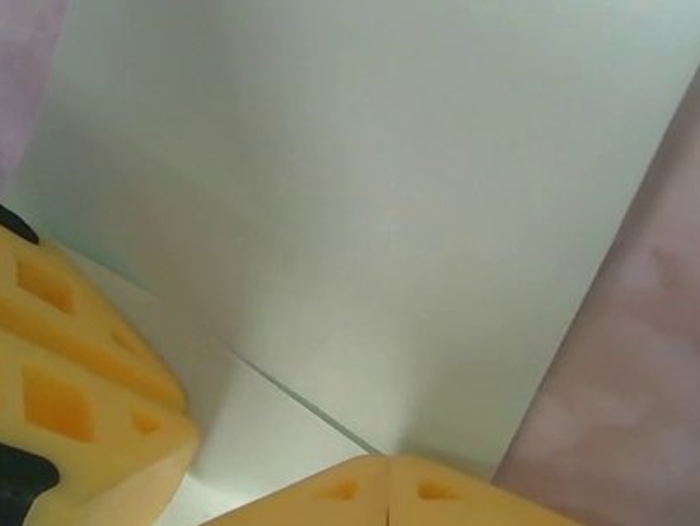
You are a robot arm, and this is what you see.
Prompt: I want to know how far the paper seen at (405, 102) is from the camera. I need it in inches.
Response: 3 in.

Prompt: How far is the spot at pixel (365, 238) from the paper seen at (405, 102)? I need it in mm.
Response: Best guess: 19 mm.

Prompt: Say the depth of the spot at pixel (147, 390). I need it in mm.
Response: 101 mm from the camera.

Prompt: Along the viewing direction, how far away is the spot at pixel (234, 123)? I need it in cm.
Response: The spot at pixel (234, 123) sits about 10 cm away.

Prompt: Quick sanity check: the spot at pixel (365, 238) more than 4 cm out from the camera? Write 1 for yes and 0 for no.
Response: 1

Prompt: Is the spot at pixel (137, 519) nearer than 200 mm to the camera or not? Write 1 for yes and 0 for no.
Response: 1

